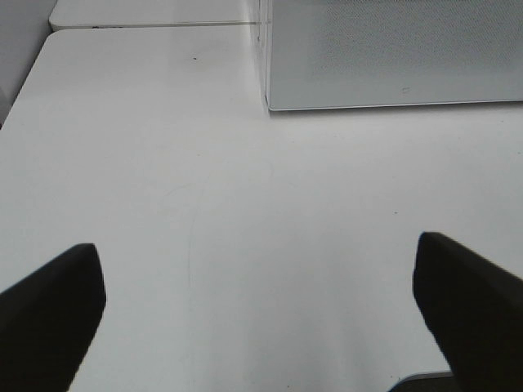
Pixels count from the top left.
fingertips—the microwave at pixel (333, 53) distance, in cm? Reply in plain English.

Roughly 40.4 cm.

